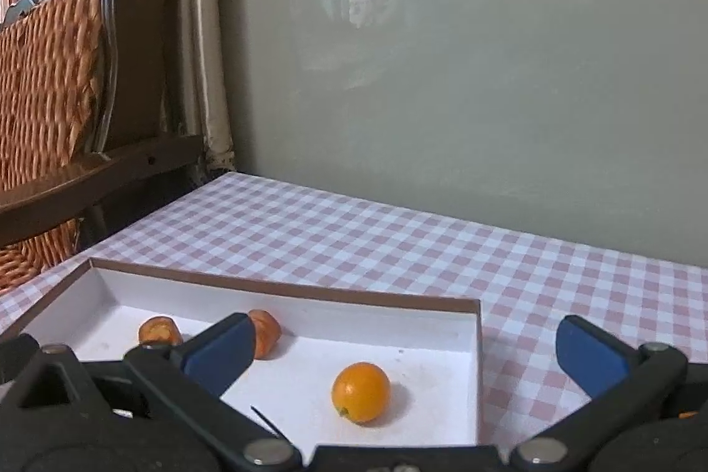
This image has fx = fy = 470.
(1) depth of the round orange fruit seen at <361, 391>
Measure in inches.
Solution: around 9.8 in
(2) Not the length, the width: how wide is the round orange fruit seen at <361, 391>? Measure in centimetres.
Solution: around 3.3 cm
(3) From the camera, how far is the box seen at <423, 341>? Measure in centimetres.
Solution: around 31.1 cm
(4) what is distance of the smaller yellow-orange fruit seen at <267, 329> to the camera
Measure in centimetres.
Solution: around 30.4 cm
